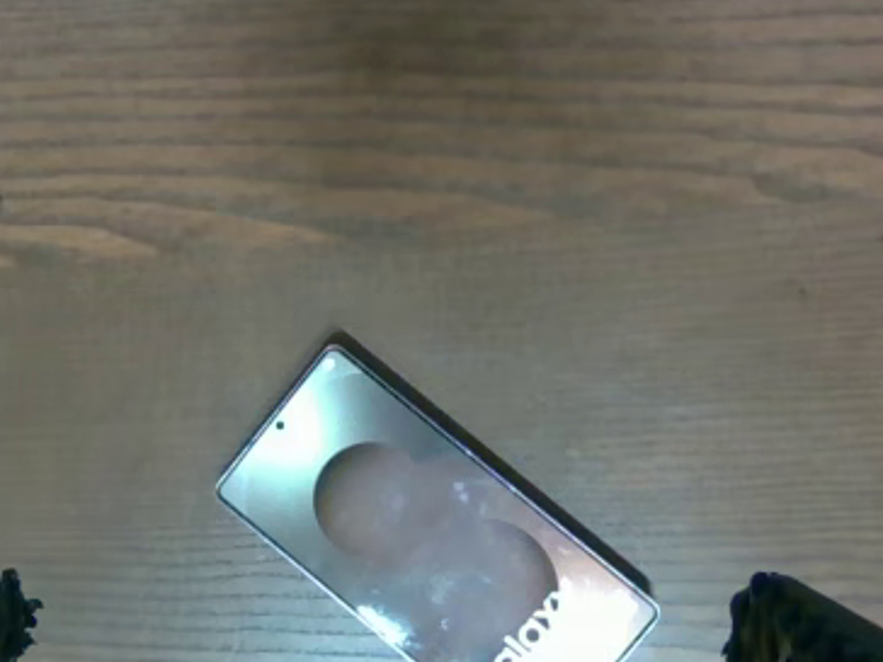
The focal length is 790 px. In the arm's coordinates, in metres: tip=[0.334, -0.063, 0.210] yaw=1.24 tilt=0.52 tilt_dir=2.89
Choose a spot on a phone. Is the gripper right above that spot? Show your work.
Phone: at (384, 503)
Where the gripper would land: (397, 467)
Offset right in the image ≈ -0.005 m
Offset up in the image ≈ -0.013 m
Image right, in the arm's axes = (cos(yaw), sin(yaw)) = (cos(1.24), sin(1.24)) = (0.325, 0.946)
Image up, in the arm's axes = (-sin(yaw), cos(yaw)) = (-0.946, 0.325)
Move = offset right × image right + offset up × image up = -0.005 × (0.325, 0.946) + (-0.013) × (-0.946, 0.325) = (0.011, -0.009) m
Target = tip + move = (0.334, -0.063) + (0.011, -0.009) = (0.345, -0.072) m
Length of the move = √(0.011² + (-0.009)²) = 0.014 m
Lined up (within 0.02 m)? 0.014 < 0.02, so yes
